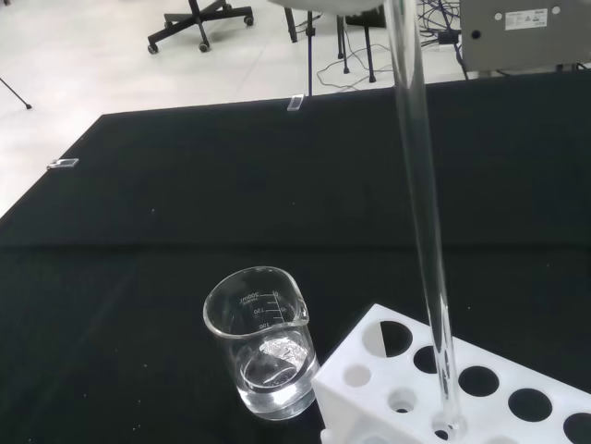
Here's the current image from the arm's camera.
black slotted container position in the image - Not found.
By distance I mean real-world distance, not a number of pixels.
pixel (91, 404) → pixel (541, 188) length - 46.5 centimeters.
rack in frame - Yes.
